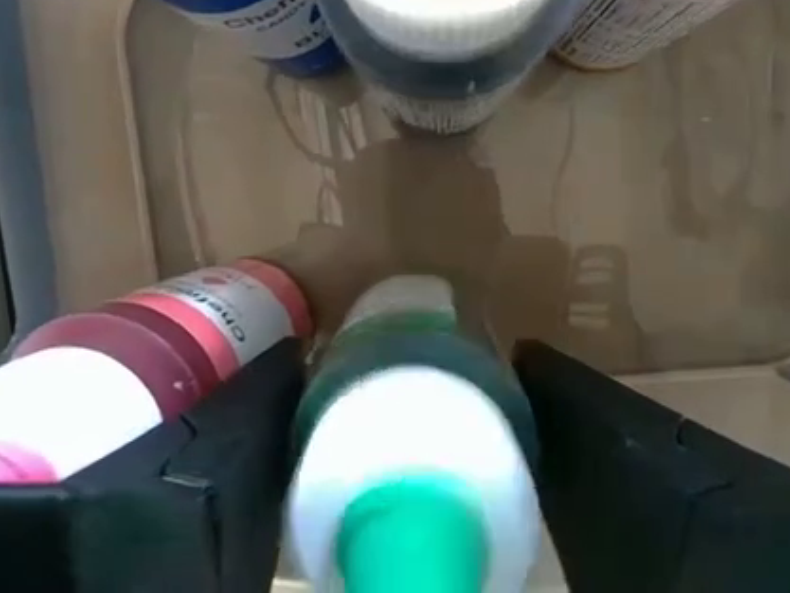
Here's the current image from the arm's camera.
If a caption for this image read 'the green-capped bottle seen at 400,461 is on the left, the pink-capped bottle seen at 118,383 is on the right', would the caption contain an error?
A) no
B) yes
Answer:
B
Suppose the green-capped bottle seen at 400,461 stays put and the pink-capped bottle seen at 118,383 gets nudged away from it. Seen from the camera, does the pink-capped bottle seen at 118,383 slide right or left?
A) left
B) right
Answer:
A
